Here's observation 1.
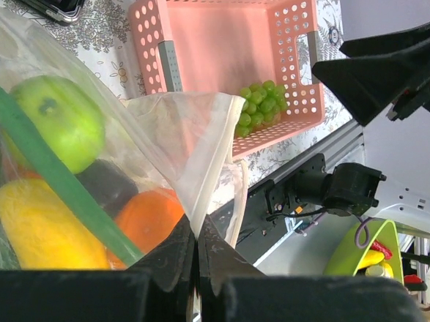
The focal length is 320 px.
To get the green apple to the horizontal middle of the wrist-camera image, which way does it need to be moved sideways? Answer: right
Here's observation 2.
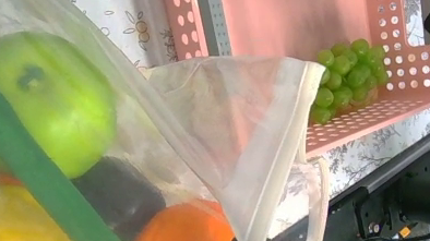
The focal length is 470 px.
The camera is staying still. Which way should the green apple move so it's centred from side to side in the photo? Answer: right
